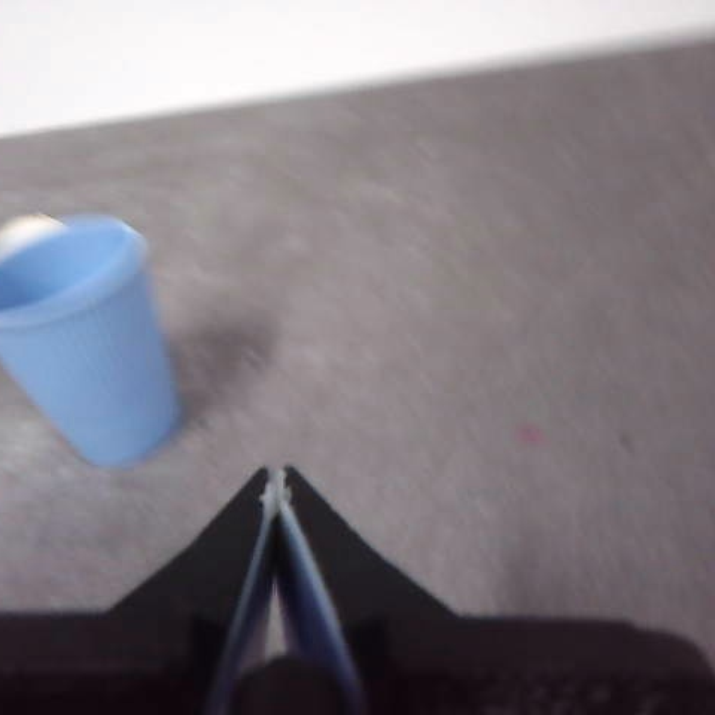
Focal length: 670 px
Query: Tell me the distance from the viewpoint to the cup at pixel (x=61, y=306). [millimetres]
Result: around 254 mm
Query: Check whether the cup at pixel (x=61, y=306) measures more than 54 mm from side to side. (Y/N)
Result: Y
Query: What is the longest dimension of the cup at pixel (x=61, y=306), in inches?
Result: around 4.5 in
